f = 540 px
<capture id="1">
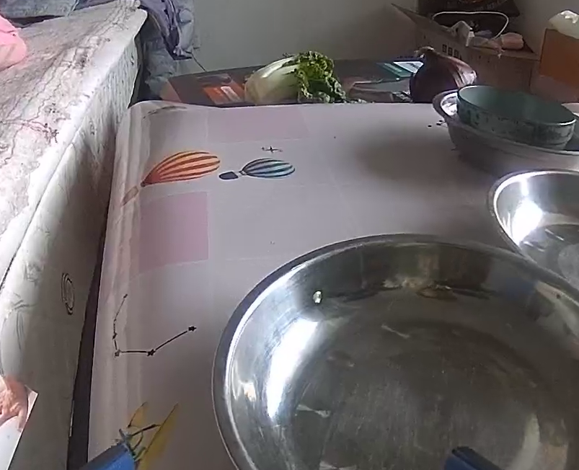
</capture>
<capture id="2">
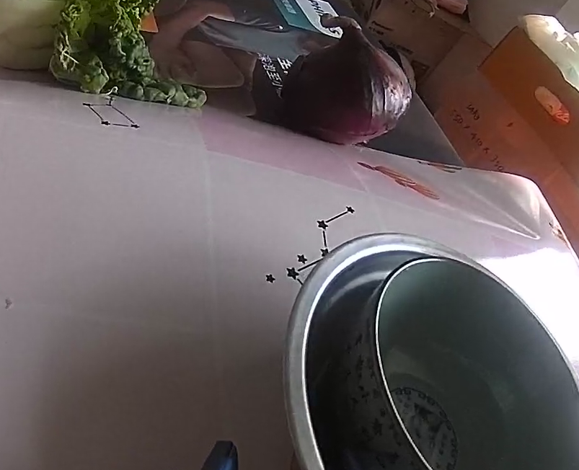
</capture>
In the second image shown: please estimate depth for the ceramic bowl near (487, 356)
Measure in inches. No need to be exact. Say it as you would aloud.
Nine inches.

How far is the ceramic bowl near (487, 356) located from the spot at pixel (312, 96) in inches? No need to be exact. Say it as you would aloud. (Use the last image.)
Ten inches.

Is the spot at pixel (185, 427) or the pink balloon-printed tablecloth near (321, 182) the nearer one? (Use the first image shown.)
The spot at pixel (185, 427).

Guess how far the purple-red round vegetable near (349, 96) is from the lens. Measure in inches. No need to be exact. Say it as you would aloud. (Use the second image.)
Sixteen inches.

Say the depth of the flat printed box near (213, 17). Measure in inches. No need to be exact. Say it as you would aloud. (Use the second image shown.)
Twenty inches.

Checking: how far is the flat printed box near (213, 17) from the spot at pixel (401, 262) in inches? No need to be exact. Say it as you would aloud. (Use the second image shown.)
Fifteen inches.

